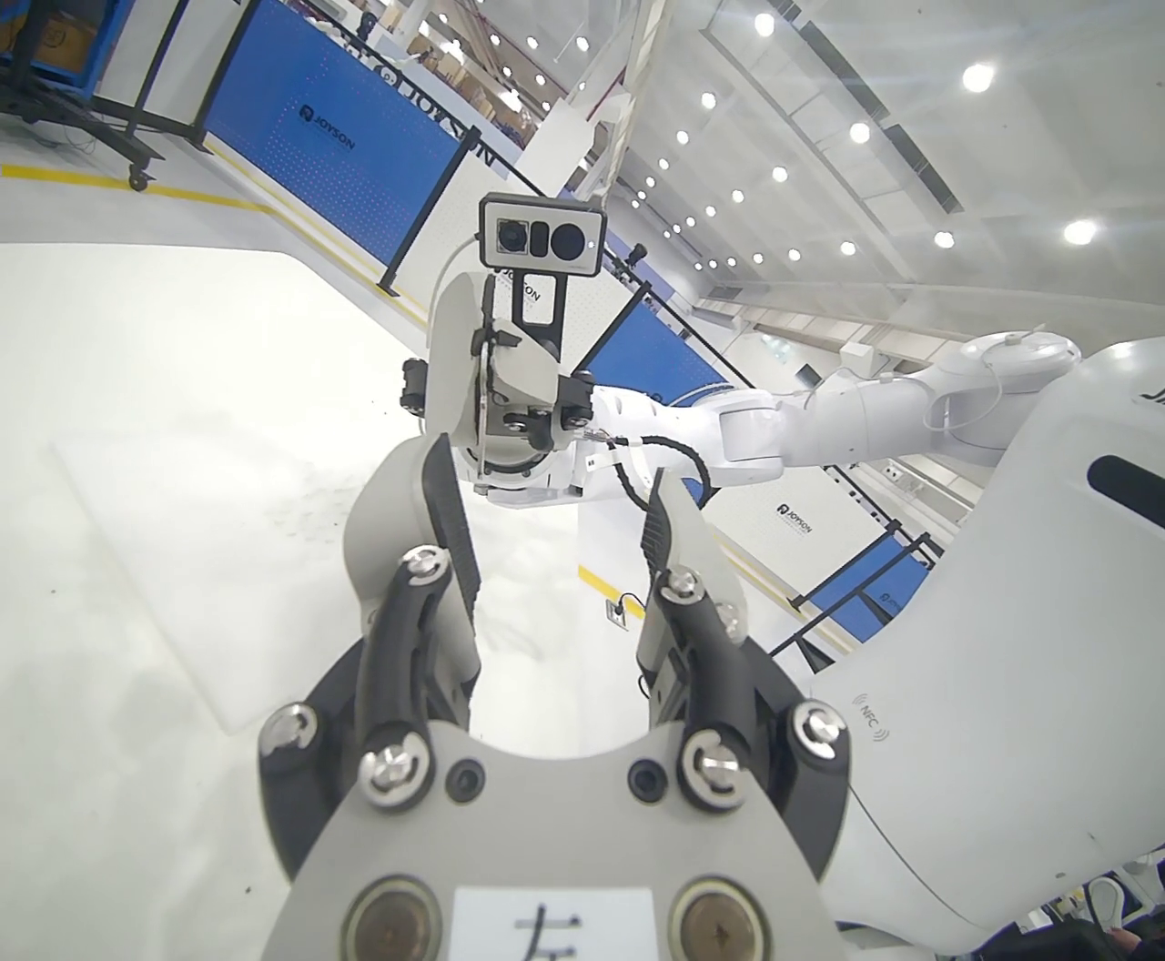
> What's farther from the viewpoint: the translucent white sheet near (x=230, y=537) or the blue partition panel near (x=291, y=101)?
the blue partition panel
